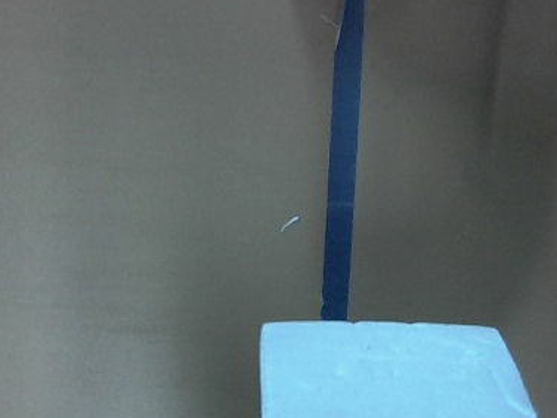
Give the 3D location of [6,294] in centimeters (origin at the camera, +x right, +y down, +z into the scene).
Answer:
(-9.9, 3.1, 25.8)

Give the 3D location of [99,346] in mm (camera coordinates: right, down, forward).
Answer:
(-66, 51, 259)

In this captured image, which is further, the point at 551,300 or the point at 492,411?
the point at 551,300

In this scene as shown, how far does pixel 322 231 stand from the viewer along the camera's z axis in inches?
9.82

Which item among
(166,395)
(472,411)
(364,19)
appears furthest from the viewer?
(166,395)

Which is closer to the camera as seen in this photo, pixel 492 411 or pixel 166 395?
pixel 492 411

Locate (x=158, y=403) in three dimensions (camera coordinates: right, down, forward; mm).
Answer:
(-45, 73, 260)

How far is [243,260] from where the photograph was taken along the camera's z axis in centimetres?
25.2

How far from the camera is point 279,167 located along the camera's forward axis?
0.812ft

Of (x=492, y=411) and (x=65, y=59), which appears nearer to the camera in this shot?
(x=492, y=411)

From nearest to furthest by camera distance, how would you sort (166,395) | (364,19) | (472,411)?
(472,411)
(364,19)
(166,395)

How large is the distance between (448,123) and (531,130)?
3.0 centimetres

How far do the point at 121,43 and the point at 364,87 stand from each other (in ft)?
0.281

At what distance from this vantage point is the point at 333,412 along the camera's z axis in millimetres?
136

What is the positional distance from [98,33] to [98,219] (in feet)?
0.214

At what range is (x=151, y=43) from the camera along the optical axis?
24.4 cm

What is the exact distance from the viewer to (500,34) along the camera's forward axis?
237 mm

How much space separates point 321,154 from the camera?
0.246m

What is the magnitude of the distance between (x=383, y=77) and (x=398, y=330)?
0.339 ft

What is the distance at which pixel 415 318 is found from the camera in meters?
0.251

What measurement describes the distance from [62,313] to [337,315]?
101 mm

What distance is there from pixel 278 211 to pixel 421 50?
0.077m

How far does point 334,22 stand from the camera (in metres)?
0.240
